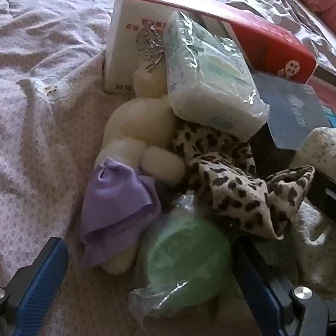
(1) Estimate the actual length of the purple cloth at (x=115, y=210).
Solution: 46 millimeters
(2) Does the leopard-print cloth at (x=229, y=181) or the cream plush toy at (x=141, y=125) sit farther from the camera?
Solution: The cream plush toy
